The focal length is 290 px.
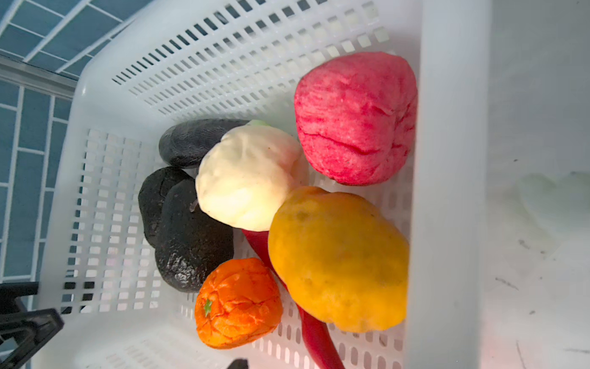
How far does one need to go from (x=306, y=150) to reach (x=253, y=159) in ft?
0.127

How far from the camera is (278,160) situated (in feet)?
0.573

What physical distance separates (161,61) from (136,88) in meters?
0.050

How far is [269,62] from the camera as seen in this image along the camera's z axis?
0.213 m

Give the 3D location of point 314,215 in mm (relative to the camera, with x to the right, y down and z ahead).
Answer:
(10, 15, 138)

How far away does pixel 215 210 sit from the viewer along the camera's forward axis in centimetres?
19.0

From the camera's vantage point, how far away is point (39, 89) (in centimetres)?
60.4

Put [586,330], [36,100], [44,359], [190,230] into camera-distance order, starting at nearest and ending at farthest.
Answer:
1. [586,330]
2. [190,230]
3. [44,359]
4. [36,100]

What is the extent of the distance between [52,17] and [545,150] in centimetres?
55.6

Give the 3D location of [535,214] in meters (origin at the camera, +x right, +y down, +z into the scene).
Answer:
(0.129, 0.015, 0.138)

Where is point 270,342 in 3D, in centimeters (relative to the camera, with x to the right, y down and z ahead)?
(-1.9, 11.8, 22.5)

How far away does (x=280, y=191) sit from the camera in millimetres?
175

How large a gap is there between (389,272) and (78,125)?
0.989ft

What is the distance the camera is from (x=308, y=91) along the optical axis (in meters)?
0.146

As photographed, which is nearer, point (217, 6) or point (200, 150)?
point (217, 6)

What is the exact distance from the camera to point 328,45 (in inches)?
7.22

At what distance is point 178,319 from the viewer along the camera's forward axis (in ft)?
1.045

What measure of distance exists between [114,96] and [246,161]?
0.613 feet

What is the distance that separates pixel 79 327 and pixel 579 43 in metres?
0.425

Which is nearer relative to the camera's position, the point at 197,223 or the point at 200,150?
the point at 197,223

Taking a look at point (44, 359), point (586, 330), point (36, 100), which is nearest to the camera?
point (586, 330)

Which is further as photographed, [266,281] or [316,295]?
[266,281]

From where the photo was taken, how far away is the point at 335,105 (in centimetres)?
13.5
